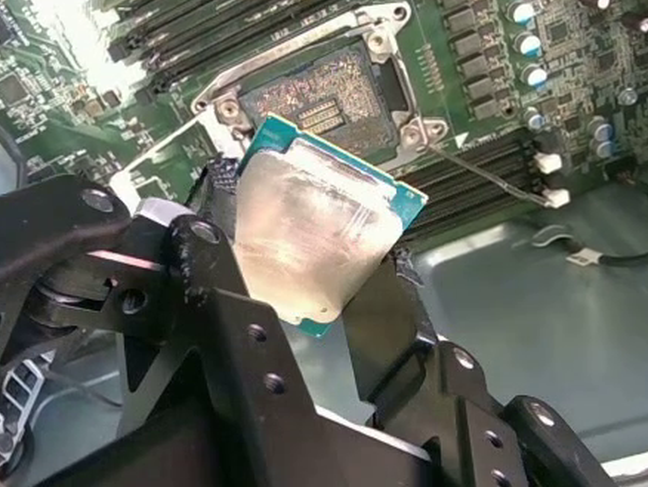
Find the distance between the spot at pixel <201, 301> and the camera. Round it. 4 inches
Find the distance between the spot at pixel <163, 128> and the camera. Round it. 11 inches
Find the distance between the spot at pixel <398, 379> and the camera. Round it. 5 inches
Find the distance between the spot at pixel <281, 364> and the camera. Round it. 3 inches
Find the distance between the spot at pixel <494, 151> and the camera. Round it. 11 inches
Find the distance between the spot at pixel <163, 243> and the camera. Round it. 5 inches
Give the depth of the spot at pixel <203, 61> relative to the camera. Round it. 10 inches
Now find how far the spot at pixel <494, 151> is from the spot at pixel <398, 379>. Round it. 7 inches
